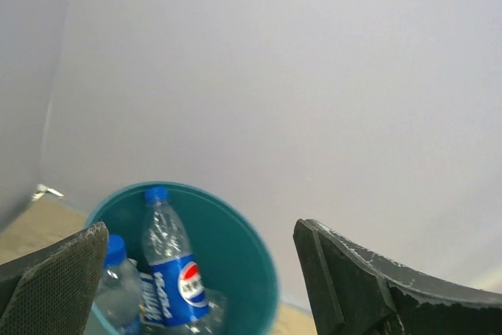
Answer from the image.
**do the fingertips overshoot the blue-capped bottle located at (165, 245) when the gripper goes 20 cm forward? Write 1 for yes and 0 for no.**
1

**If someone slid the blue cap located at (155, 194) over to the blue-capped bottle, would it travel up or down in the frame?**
Down.

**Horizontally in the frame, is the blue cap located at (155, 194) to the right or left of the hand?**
Left.

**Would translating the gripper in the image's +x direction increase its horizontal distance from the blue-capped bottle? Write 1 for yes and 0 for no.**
1

